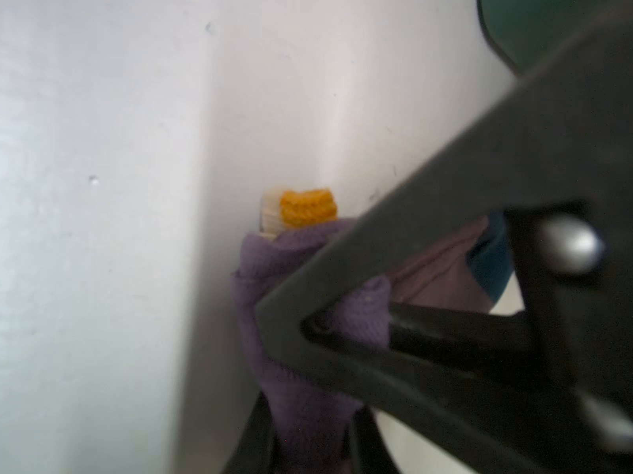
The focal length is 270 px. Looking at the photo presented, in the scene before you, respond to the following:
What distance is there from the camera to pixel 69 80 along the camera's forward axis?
61 mm

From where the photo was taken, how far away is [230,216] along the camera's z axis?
8.6cm

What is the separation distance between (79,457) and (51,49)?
9.5 centimetres

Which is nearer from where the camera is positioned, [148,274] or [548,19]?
[148,274]

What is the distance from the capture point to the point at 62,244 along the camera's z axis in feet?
0.205

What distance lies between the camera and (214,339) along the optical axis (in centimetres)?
8.7

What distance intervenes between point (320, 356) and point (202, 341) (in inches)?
1.74

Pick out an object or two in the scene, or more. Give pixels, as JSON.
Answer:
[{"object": "orange-yellow cuff", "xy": [307, 207]}]

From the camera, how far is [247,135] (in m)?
0.086

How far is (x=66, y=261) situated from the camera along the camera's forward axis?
0.208ft

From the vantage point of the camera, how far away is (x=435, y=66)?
0.141m

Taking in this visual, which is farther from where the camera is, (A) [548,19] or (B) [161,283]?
(A) [548,19]

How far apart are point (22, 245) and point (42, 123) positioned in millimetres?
27

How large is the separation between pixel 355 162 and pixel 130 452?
4.64 inches

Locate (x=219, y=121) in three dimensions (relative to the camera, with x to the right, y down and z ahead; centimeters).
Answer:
(-3.0, -3.3, 8.1)

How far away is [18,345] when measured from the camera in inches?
2.37

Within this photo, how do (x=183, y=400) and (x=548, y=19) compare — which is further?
(x=548, y=19)

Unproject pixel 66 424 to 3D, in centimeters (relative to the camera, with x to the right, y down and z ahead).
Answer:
(-6.4, 4.5, 6.7)
